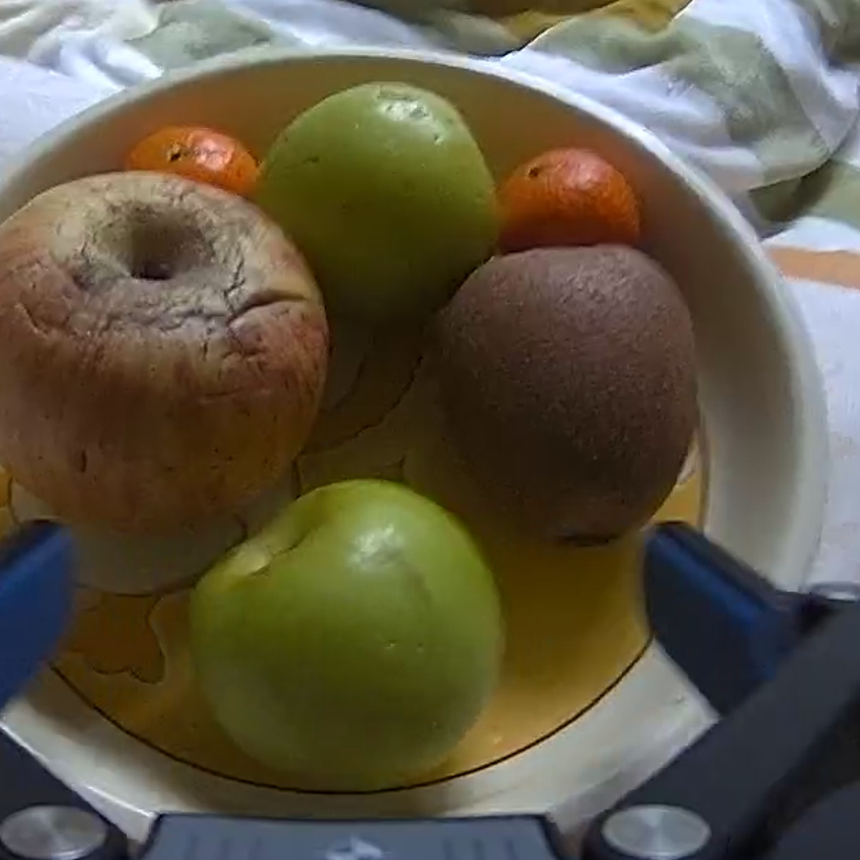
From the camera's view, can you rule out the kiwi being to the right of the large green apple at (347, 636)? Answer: no
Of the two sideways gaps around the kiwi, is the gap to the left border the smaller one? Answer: no
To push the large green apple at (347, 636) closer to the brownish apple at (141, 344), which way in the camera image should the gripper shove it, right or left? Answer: left
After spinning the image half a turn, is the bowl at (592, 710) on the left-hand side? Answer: yes
